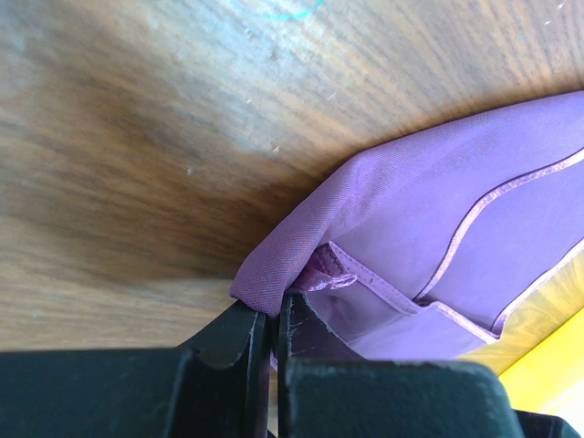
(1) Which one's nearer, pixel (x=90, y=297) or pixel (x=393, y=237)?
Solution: pixel (x=90, y=297)
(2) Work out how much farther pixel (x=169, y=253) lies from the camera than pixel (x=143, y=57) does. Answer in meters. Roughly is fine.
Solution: 0.04
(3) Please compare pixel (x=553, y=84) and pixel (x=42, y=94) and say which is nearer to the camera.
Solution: pixel (x=42, y=94)
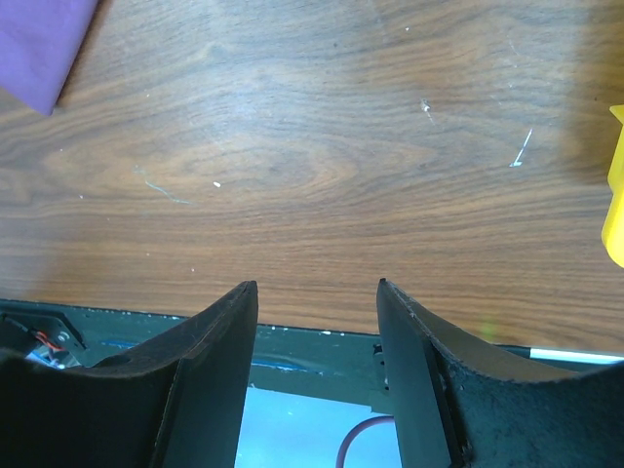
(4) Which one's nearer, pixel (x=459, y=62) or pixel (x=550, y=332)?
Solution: pixel (x=459, y=62)
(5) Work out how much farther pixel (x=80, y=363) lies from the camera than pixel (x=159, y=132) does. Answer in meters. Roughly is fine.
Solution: 0.29
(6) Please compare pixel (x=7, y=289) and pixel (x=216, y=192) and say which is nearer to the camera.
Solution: pixel (x=216, y=192)
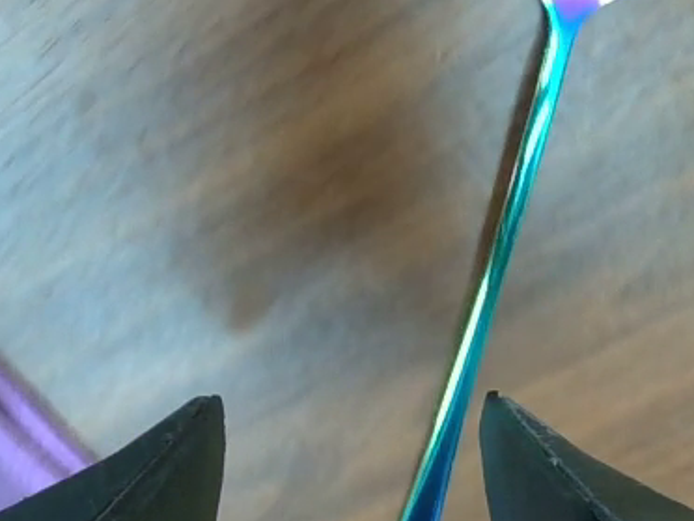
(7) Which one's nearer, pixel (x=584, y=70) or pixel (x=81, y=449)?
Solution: pixel (x=584, y=70)
